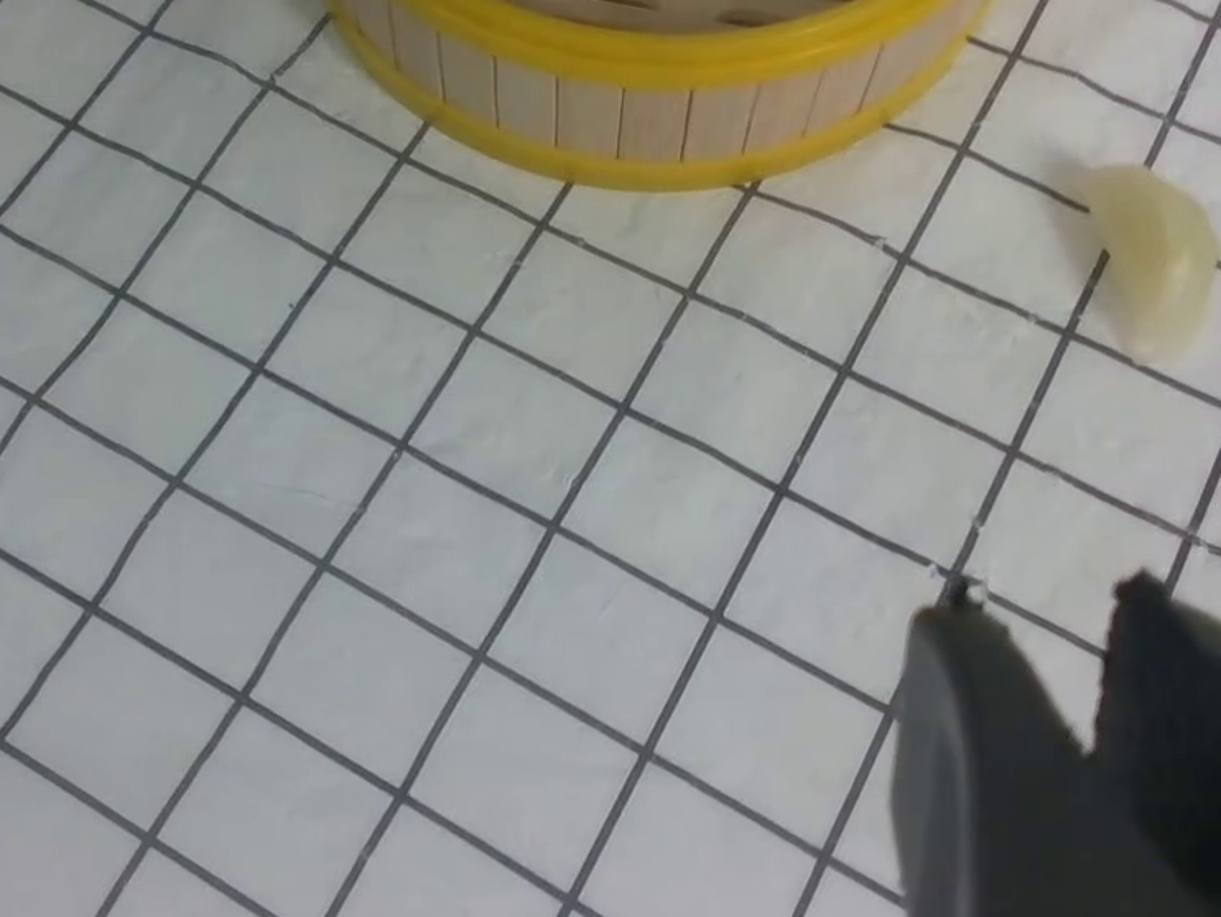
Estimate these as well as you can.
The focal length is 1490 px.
The pale yellow-green dumpling at (1147, 214) — real length, in centimetres? Answer in JSON.
Answer:
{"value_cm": 5.3}
